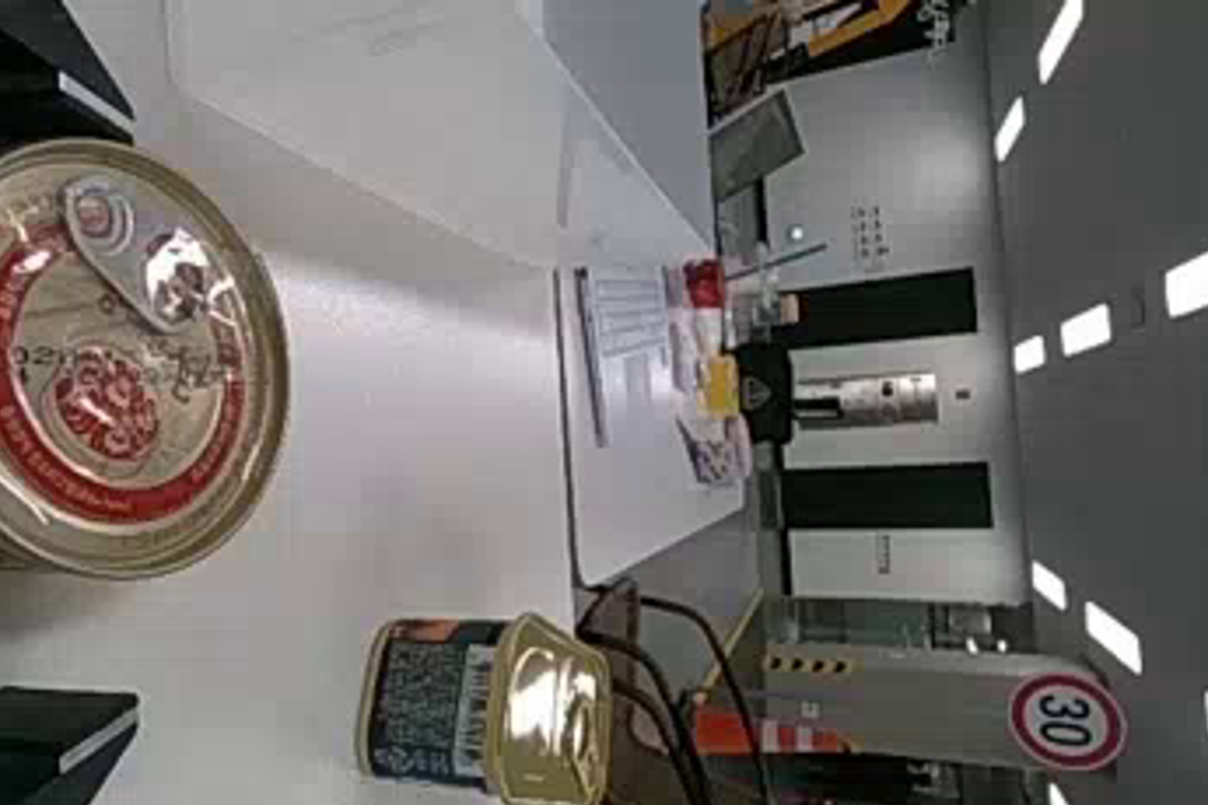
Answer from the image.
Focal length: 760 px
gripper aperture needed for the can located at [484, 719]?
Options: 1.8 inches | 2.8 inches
1.8 inches
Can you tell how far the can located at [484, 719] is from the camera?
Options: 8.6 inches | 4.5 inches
8.6 inches
